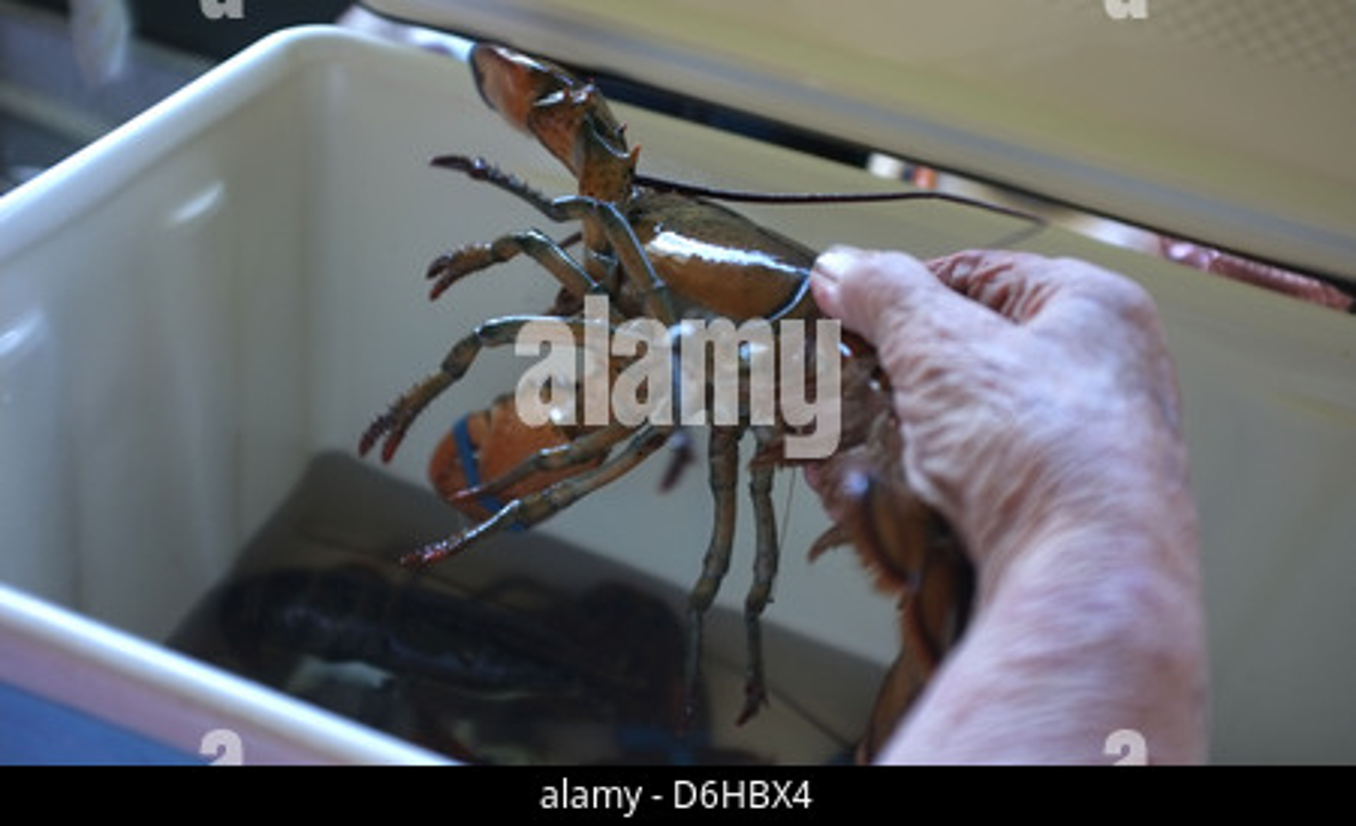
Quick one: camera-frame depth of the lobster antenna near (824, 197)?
28 inches
